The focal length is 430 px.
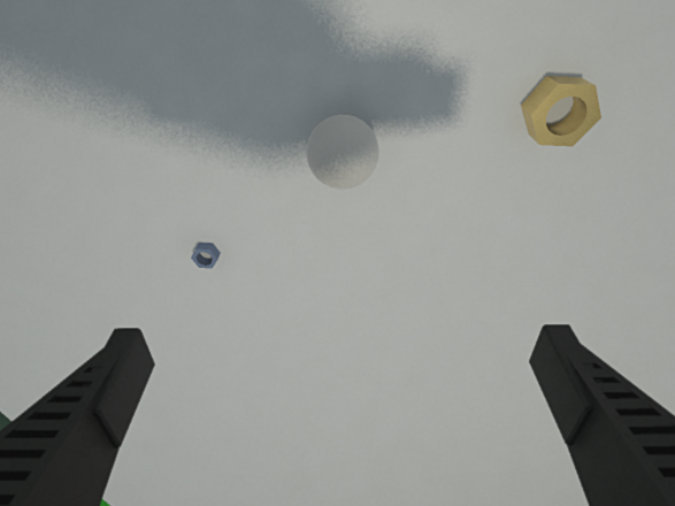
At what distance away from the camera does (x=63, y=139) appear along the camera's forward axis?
10.08 inches

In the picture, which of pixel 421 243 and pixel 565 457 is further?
pixel 565 457

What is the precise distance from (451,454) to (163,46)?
1.427 ft

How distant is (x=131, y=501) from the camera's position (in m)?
0.515

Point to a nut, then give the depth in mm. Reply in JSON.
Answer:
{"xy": [573, 121], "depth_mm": 236}

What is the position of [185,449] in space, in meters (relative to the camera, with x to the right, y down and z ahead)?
(-0.157, 0.203, 0.446)

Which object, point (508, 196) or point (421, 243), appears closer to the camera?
point (508, 196)

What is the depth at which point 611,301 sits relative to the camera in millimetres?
320

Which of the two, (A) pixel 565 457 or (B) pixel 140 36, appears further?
(A) pixel 565 457

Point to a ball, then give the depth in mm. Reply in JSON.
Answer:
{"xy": [342, 152], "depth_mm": 217}

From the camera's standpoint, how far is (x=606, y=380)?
0.095 m

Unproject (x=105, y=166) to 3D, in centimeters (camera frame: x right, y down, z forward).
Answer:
(-14.3, -5.4, 26.5)

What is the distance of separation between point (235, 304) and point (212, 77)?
165 mm

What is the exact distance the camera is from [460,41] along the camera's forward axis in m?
0.222

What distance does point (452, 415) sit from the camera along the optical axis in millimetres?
404

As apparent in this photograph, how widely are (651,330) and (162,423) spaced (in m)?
0.437

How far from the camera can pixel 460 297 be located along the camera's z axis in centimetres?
32.1

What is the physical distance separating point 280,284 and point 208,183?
0.090 metres

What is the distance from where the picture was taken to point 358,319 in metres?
0.335
